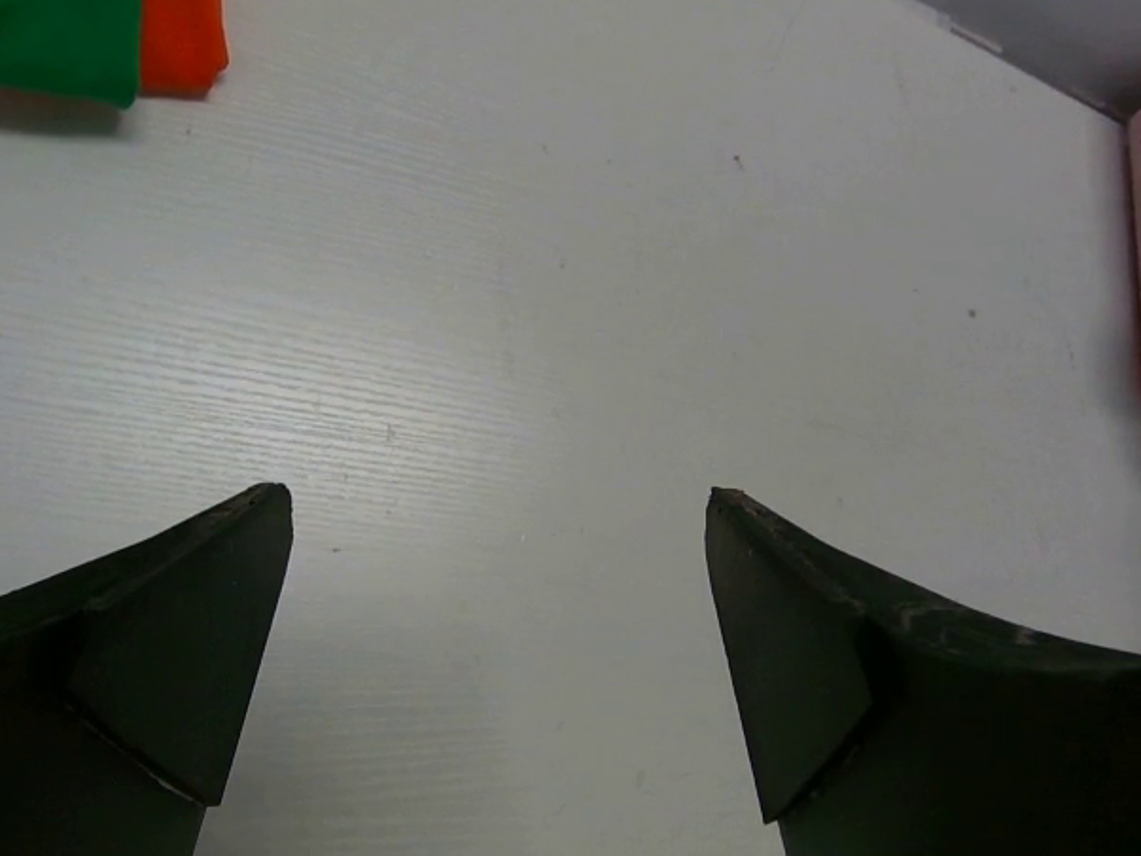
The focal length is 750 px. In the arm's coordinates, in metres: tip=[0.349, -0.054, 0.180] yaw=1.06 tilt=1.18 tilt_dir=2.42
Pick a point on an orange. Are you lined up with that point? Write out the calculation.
Orange: at (186, 23)
Spot straight below the gripper: (322, 553)
Error right in the picture ≈ -0.072 m
Error up in the picture ≈ 0.197 m
Picture right, in the arm's axes = (cos(yaw), sin(yaw)) = (cos(1.06), sin(1.06)) = (0.489, 0.872)
Picture up, in the arm's axes = (-sin(yaw), cos(yaw)) = (-0.872, 0.489)
Move = error right * picture right + error up * picture up = -0.072 * (0.489, 0.872) + 0.197 * (-0.872, 0.489) = (-0.207, 0.034) m
Goal = tip + move = (0.349, -0.054) + (-0.207, 0.034) = (0.142, -0.020) m
Distance to move = sqrt((-0.207)^2 + 0.034^2) = 0.210 m
Lined up (within 0.02 m)? 0.210 >= 0.02, so no
